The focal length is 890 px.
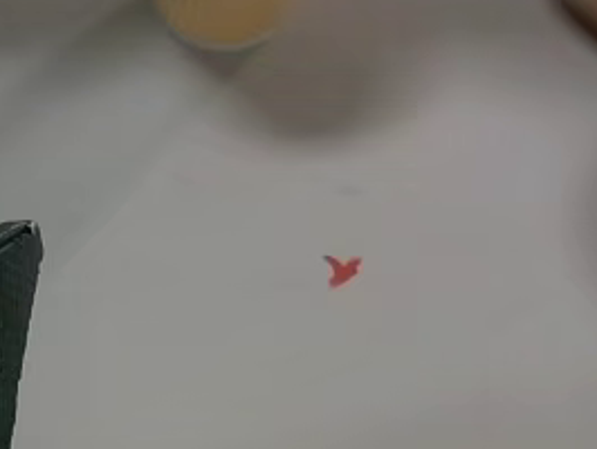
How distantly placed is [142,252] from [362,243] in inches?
2.93

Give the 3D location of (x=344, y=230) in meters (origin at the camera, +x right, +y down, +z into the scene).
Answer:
(0.016, 0.002, 0.306)

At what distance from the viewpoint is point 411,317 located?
29.2 centimetres

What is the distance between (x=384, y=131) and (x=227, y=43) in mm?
69

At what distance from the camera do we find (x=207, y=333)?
0.937 ft

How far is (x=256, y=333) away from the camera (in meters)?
0.287

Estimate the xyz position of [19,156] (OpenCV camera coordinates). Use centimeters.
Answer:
(-10.0, -2.5, 31.3)

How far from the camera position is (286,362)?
28.3cm

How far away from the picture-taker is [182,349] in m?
0.283

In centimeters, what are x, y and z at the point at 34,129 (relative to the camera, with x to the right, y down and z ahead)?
(-9.6, -3.5, 31.9)

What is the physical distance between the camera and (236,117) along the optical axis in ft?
1.068

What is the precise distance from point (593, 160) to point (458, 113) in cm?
5.1

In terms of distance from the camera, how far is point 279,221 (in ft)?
1.003

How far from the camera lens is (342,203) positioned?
1.018 feet

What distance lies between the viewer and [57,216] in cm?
30.3

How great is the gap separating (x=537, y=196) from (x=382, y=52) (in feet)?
0.265
